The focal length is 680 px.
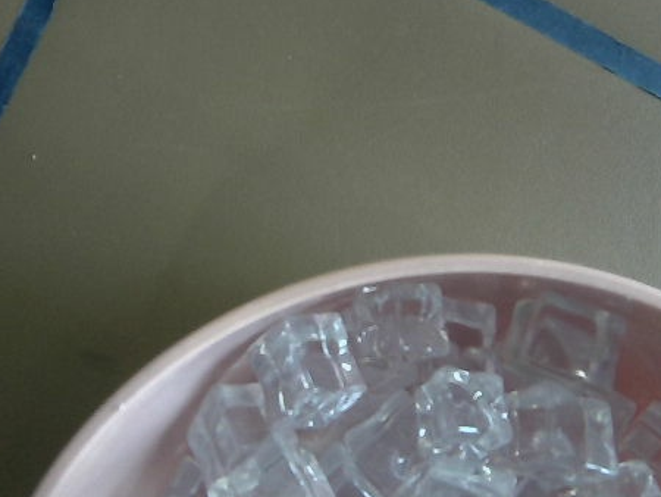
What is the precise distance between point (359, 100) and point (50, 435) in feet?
0.516

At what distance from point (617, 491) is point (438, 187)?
10.6 cm

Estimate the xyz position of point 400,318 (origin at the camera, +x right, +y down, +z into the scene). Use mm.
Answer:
(18, 18, 180)

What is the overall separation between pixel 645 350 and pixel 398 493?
0.240ft

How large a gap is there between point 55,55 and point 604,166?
0.188m

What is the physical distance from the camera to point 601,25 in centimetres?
22.0

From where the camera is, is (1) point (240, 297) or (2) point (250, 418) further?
(1) point (240, 297)

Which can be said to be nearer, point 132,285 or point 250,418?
point 250,418

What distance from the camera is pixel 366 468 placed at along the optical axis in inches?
7.21

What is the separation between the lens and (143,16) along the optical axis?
225 mm

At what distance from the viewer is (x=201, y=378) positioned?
18.2cm

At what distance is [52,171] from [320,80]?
0.314ft

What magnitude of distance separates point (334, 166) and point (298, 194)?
0.015 meters

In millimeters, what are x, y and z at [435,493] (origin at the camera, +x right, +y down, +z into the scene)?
(27, 63, 176)

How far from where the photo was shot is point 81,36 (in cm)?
22.7

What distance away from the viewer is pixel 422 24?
0.729 feet

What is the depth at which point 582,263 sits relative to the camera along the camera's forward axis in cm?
22.9

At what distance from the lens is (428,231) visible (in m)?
0.230

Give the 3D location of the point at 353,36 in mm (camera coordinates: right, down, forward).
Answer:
(8, -71, 224)

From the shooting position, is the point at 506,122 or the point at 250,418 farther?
the point at 506,122

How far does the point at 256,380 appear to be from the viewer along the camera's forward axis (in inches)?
7.20
